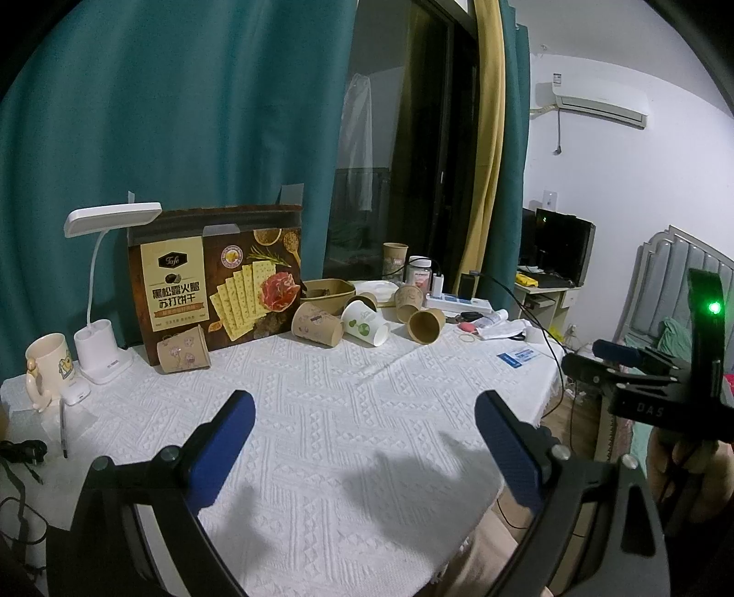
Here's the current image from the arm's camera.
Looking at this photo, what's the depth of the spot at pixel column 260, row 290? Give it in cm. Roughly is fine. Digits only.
52

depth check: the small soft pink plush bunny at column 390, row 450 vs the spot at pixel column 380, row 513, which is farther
not visible

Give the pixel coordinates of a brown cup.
column 318, row 324

